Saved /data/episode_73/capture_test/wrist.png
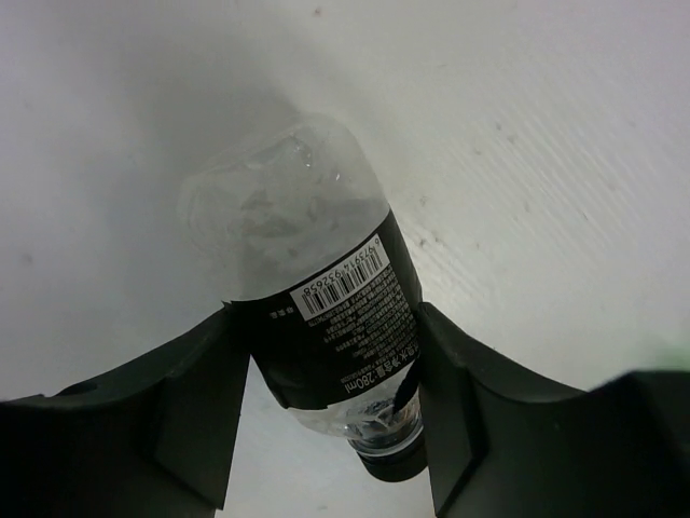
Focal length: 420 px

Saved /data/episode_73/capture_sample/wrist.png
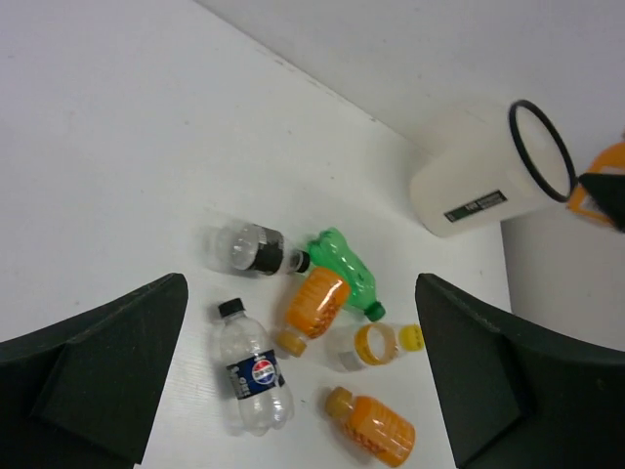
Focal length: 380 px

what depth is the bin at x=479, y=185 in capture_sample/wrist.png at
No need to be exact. roughly 66 cm
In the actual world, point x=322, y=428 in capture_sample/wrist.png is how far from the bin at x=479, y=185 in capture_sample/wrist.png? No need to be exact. roughly 47 cm
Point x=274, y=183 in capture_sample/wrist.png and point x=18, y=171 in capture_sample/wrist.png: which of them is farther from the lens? point x=274, y=183 in capture_sample/wrist.png
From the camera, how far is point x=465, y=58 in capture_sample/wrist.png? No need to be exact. roughly 66 cm
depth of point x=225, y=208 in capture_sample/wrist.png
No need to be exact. roughly 52 cm
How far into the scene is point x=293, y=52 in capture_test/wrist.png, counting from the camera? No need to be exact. roughly 17 cm
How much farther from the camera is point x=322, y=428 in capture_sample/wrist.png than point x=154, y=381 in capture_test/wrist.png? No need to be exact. 42 cm
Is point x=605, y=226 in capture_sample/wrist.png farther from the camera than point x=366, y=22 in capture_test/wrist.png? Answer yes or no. yes
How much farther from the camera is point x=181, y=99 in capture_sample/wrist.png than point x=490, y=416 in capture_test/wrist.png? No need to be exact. 47 cm
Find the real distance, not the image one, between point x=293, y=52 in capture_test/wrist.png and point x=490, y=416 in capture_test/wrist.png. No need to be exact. roughly 16 cm
